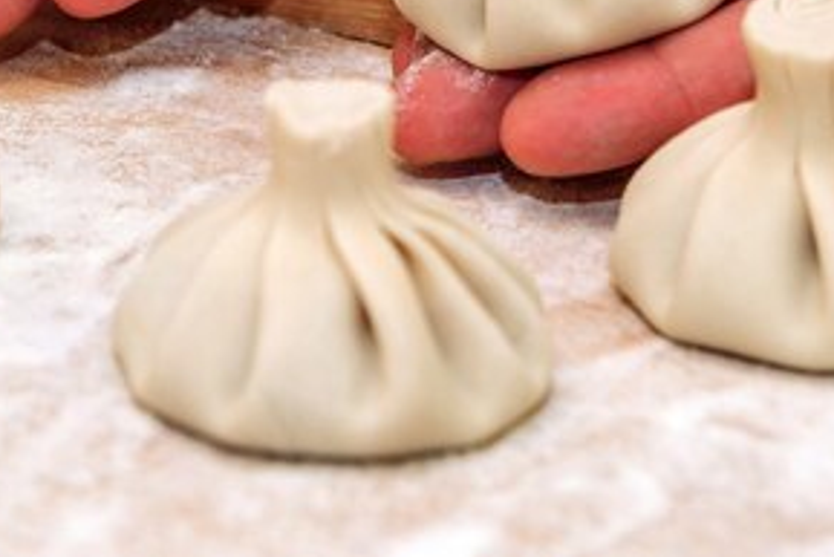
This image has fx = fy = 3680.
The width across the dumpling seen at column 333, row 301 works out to 6.6 cm.
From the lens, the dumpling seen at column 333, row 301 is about 58.8 cm away.
